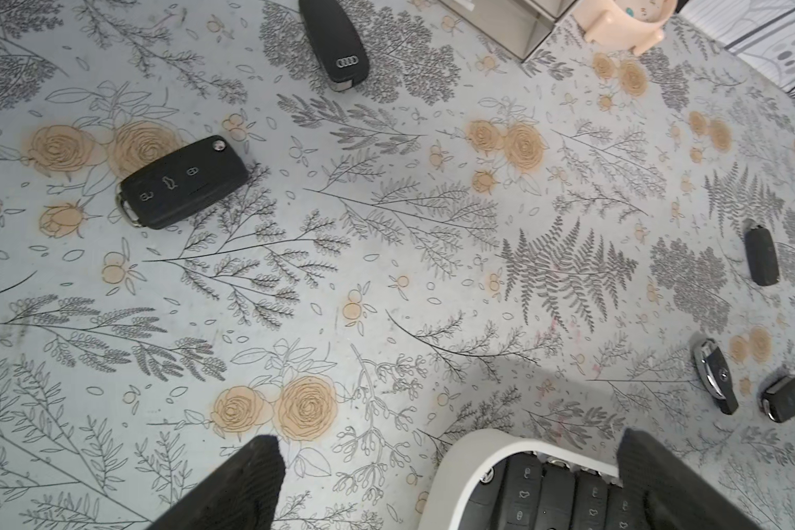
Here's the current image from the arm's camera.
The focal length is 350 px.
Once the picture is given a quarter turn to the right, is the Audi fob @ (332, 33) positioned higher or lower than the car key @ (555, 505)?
higher
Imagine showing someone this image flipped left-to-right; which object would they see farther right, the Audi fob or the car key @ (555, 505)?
the Audi fob
